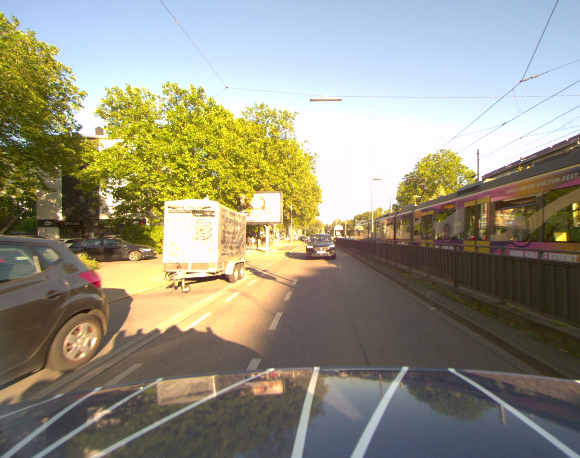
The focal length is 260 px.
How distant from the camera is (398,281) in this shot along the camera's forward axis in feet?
25.9

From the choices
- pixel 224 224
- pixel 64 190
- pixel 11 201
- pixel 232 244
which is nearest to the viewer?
pixel 224 224

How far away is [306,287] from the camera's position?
842 centimetres

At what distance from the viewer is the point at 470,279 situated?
4582 mm

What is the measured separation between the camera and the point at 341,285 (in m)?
8.42

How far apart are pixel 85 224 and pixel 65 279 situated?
32.8 meters

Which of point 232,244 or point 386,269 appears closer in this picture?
point 232,244

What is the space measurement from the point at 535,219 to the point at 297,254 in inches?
696

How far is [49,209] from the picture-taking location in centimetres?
3075

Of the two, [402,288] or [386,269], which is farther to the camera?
[386,269]

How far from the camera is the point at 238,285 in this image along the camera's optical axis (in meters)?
9.06

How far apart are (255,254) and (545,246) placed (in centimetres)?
1806

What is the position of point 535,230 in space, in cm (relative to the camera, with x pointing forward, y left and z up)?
(601, -625, -3)

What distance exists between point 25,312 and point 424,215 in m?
14.1

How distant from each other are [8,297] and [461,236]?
11496 mm

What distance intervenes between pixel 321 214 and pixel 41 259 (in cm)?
6547

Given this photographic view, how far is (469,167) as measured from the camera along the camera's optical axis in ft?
135

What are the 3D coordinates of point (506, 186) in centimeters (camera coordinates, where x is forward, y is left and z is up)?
(728, -658, 130)

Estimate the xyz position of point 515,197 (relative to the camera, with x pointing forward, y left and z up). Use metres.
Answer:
(6.71, -6.34, 0.88)

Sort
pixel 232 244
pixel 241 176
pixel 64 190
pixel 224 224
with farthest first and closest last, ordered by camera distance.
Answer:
pixel 64 190 > pixel 241 176 > pixel 232 244 > pixel 224 224

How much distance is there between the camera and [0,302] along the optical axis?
3.15 m

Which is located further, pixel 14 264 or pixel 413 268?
pixel 413 268

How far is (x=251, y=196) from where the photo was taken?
21353mm
